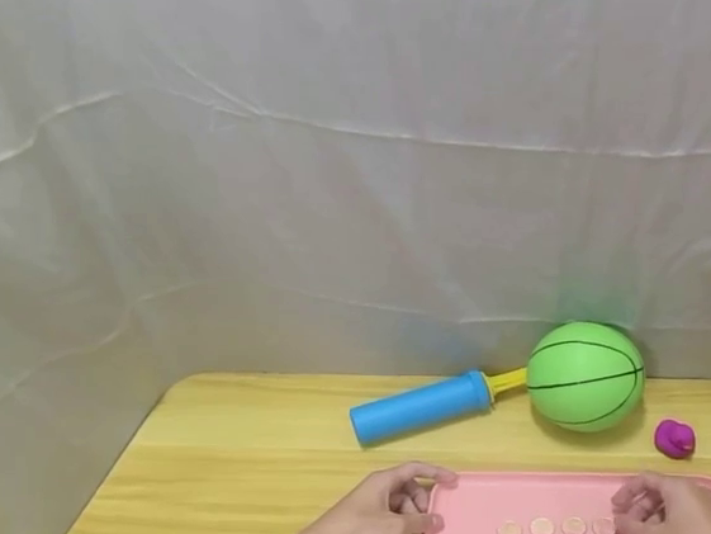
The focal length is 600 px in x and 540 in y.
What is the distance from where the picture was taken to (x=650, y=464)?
0.588m

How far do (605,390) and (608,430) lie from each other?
8.2 cm

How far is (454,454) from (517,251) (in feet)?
0.872

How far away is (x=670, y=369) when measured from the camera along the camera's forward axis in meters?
0.690

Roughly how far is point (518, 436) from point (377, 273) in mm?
266

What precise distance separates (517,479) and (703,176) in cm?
38.7

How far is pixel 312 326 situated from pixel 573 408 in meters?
0.330

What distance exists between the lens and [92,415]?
2.375ft

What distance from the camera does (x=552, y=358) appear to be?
62.9 cm

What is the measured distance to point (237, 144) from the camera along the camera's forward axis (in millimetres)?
604

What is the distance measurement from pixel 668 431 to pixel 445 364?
0.942 ft

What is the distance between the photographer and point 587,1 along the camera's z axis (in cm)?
43.3

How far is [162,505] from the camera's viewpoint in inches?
26.85

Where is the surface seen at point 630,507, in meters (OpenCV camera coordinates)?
(0.262, 0.257, 0.525)

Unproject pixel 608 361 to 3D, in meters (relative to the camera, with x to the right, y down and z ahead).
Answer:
(0.262, 0.108, 0.593)

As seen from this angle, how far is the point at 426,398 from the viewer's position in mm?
695

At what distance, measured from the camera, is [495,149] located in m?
0.536

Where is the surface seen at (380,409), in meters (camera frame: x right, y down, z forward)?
(0.027, 0.180, 0.693)
